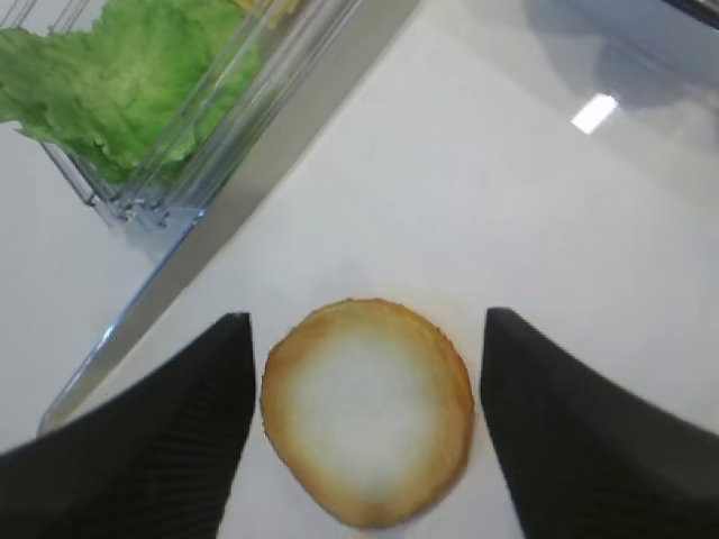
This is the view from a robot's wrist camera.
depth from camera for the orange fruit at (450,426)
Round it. I can't see the orange fruit here.
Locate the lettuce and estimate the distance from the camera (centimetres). (123,80), 26 cm
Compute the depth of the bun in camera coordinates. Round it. 24 cm
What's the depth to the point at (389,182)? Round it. 27 cm
